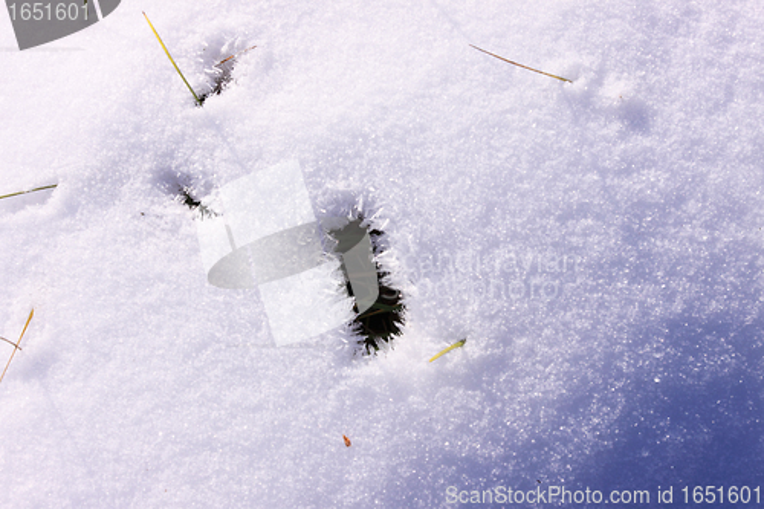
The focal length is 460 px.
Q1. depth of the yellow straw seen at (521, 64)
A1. roughly 29.5 cm

